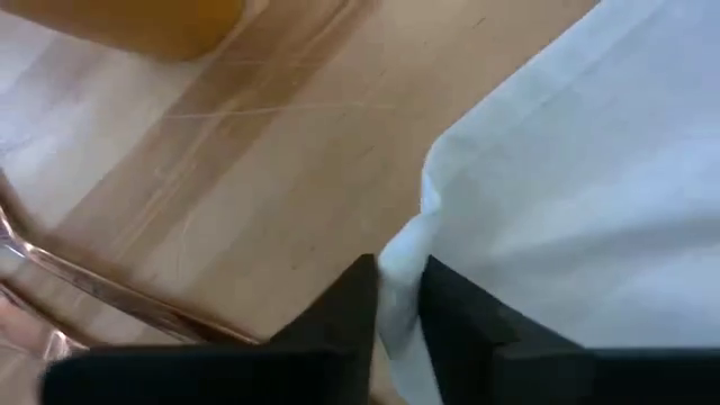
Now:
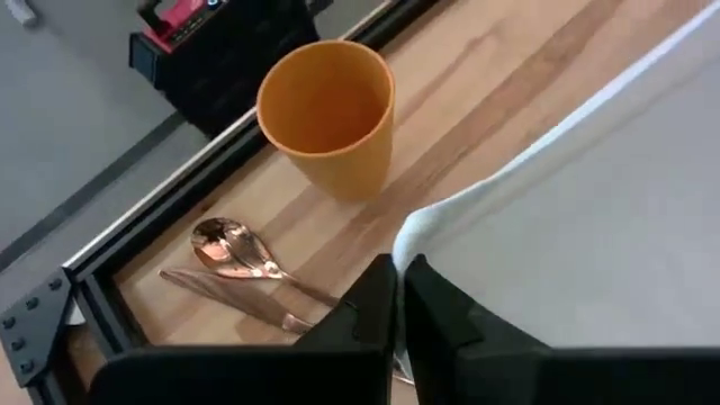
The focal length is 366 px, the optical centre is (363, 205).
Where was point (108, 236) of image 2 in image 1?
out of view
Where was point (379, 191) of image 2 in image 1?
[236, 31]
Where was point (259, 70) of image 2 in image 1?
out of view
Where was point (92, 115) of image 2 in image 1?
out of view
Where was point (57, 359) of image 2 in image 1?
out of view
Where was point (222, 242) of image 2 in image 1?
out of view
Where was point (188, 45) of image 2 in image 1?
out of view
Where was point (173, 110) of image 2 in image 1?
out of view
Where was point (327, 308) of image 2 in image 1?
[130, 312]
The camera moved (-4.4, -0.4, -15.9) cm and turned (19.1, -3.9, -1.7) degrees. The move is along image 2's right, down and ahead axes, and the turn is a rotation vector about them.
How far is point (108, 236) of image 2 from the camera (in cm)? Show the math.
Match in image 1: out of view, so can't triangulate
Depth by eye ≈ 28.7 cm
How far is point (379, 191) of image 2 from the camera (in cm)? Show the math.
Match in image 1: (236, 31)
Lens distortion: small
With the camera's turn undone = (236, 31) rotated by (-19.1, 3.9, 1.7) degrees = (277, 163)
Shift in x = 277 − 379 = -102 px
Pixels from centre = 277 − 363 = -86 px
Depth = (focal length × move right − pixels from centre × move ahead) ÷ shift = (366 × (-4.4) − (-86) × (-15.9)) ÷ (-102) = (-1610.4 − 1367.4) ÷ (-102) = -2977.8 ÷ (-102) = 29.2 cm
